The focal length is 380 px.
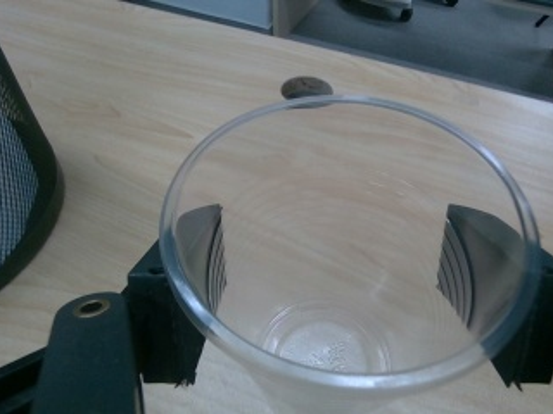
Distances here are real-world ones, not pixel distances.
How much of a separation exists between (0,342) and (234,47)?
332 millimetres

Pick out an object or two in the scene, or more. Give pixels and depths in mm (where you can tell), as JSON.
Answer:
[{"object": "small dark round disc", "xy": [306, 87], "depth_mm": 363}, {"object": "clear plastic cup", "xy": [343, 344]}]

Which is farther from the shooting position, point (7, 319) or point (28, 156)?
point (28, 156)

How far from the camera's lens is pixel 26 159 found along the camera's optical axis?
9.57 inches

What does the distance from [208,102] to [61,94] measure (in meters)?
0.135

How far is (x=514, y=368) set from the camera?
7.2 centimetres

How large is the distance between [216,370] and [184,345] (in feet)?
0.450

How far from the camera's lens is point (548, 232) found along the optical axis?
253 millimetres

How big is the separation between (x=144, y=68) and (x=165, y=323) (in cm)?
36.5

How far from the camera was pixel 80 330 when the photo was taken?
62 mm

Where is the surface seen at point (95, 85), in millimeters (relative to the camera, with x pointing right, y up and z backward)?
(-169, 115, -364)

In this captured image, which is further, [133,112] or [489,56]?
[489,56]

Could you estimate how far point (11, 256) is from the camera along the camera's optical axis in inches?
9.22

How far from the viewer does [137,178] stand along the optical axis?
0.287 meters

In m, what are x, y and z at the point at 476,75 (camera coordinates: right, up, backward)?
(0.814, 0.539, -1.472)

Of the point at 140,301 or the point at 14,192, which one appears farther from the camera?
the point at 14,192

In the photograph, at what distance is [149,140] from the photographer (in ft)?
1.028

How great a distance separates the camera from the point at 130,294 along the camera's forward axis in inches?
2.90
